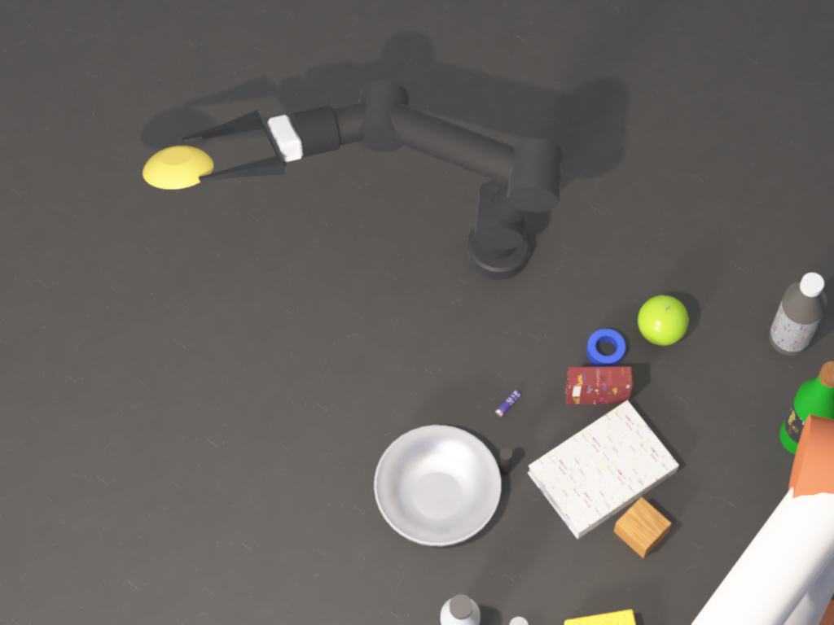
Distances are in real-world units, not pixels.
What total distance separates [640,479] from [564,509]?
0.12 meters

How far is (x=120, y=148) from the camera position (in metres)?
2.83

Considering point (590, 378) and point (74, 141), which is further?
point (74, 141)

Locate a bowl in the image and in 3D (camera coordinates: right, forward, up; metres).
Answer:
(437, 485), at (0.029, 2.599, -0.241)

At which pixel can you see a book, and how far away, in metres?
(603, 469), 2.581 metres

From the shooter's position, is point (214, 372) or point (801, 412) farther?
point (214, 372)

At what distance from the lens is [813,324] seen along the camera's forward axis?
2589mm

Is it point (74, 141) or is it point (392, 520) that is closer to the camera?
point (392, 520)

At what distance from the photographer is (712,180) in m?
2.80

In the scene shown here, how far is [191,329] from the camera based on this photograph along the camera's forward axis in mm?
2707

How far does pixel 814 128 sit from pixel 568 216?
0.41 m

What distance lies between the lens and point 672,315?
263.9cm

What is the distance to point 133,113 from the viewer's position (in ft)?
9.39

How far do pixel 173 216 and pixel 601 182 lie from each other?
2.114ft

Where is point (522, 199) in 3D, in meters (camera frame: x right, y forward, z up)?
(0.142, 2.518, 0.152)

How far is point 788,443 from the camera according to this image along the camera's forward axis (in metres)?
2.60

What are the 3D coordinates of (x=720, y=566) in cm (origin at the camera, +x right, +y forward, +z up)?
(41.5, 255.1, -34.8)

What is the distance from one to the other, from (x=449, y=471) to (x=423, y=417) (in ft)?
0.30

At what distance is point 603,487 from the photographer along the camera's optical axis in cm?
257.0
